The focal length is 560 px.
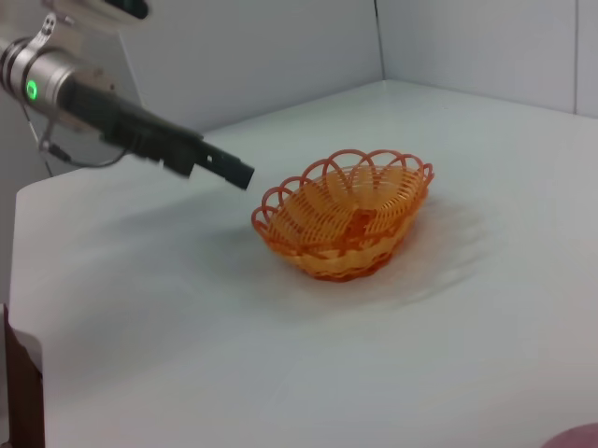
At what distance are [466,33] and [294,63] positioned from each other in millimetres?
278

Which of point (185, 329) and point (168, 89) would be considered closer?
point (185, 329)

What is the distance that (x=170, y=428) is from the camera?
0.31 metres

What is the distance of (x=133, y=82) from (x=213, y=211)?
35.1cm

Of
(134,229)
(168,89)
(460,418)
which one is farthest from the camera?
(168,89)

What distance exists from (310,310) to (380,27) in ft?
2.21

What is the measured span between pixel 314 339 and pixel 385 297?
2.33 inches

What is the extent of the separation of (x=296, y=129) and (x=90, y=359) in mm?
489

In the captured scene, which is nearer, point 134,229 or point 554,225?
point 554,225

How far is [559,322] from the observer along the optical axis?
0.32 m

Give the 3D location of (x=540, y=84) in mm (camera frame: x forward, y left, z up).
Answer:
(655, -270, 162)

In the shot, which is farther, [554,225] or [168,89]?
[168,89]

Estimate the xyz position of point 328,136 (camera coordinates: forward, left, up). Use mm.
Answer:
(732, -30, 115)

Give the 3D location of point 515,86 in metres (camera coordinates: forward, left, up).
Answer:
(0.692, -0.255, 0.169)

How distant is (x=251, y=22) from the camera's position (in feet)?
2.80

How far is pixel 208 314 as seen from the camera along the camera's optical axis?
403mm

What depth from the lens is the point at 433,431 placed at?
27.0cm

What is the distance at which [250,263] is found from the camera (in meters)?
0.46

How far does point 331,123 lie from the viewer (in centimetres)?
78.5

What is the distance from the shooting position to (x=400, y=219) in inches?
15.80

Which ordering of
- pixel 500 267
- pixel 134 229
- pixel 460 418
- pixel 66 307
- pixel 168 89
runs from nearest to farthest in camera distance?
pixel 460 418 → pixel 500 267 → pixel 66 307 → pixel 134 229 → pixel 168 89

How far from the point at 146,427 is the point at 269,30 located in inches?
27.23

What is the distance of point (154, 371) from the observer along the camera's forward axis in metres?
0.35
